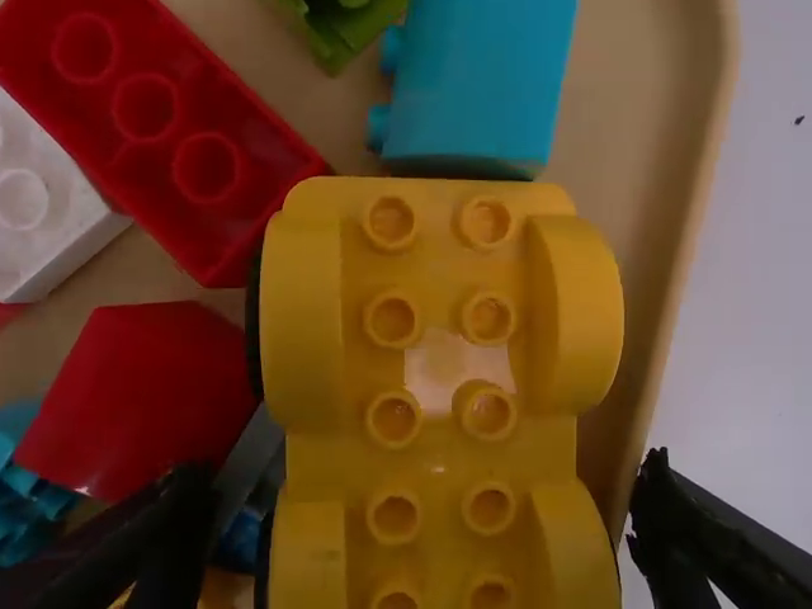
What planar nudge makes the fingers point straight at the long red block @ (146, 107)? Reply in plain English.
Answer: Needs 2.0 inches left and 2.6 inches up to point at the long red block @ (146, 107).
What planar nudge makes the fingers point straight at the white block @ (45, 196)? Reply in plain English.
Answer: Needs 3.0 inches left and 1.9 inches up to point at the white block @ (45, 196).
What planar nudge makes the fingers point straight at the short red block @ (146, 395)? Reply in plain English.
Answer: Needs 1.9 inches left and 0.8 inches up to point at the short red block @ (146, 395).
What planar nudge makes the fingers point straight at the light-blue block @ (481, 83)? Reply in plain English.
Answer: Needs 0.4 inches right and 2.8 inches up to point at the light-blue block @ (481, 83).
